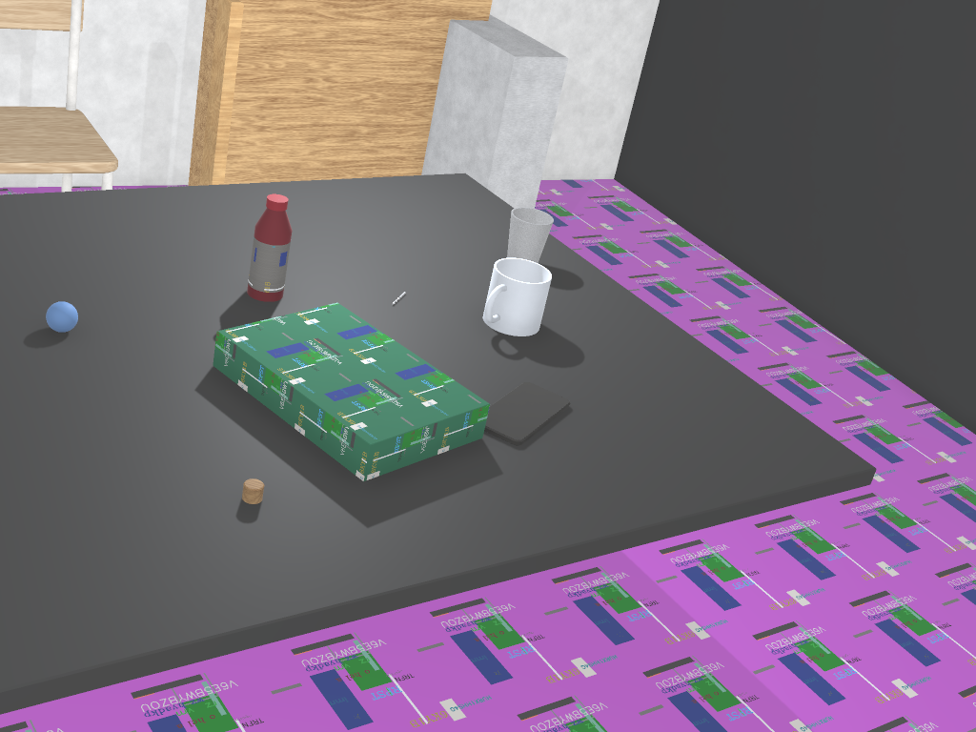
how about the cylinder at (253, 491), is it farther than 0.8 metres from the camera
Yes.
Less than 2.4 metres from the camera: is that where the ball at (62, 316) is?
Yes.
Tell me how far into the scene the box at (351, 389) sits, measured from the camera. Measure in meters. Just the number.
1.65
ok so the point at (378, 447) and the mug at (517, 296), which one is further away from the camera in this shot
mug at (517, 296)
